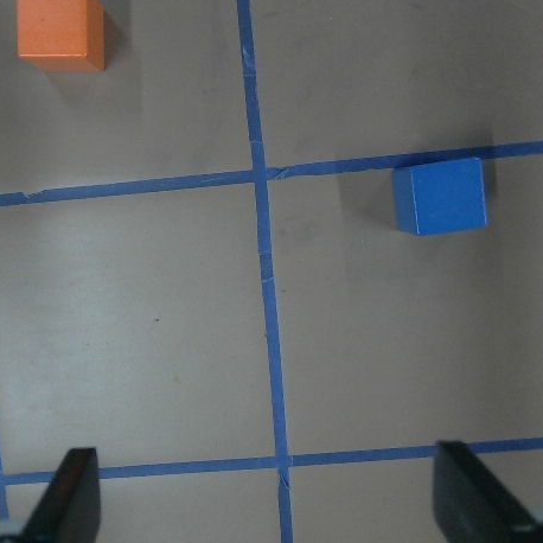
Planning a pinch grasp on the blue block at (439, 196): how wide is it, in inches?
Around 2.5in across.
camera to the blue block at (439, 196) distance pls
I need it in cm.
Around 38.3cm.
